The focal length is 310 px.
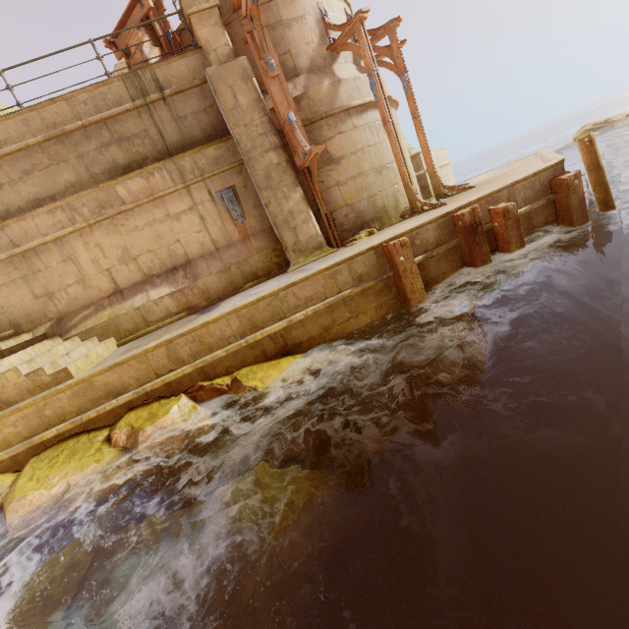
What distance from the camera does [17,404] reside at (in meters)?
5.94

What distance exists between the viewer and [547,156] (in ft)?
28.5

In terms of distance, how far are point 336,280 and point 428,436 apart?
3488 mm

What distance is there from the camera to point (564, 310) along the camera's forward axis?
606cm

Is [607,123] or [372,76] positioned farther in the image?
[607,123]

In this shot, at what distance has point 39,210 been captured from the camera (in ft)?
25.1

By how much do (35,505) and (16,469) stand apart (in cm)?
133

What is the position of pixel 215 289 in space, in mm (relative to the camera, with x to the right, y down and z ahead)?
(-2670, -677, 8500)

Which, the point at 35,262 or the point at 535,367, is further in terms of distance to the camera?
the point at 35,262

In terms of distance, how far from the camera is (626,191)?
11375mm

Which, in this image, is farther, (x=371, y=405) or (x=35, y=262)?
(x=35, y=262)

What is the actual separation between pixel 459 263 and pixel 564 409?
398cm

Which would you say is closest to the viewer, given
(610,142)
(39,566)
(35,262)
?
(39,566)

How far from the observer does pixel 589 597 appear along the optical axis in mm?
2412

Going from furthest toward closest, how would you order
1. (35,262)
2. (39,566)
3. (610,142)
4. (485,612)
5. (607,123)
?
(607,123) → (610,142) → (35,262) → (39,566) → (485,612)

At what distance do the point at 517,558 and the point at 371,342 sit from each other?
4.62 m

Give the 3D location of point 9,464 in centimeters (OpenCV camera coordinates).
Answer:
(-582, 286, 600)

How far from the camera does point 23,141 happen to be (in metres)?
7.52

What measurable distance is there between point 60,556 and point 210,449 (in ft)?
8.09

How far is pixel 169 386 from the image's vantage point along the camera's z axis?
6.36m

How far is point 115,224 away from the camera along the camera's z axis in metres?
8.08

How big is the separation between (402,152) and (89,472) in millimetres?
10034

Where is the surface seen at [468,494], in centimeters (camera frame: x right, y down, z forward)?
(172, 201, 351)
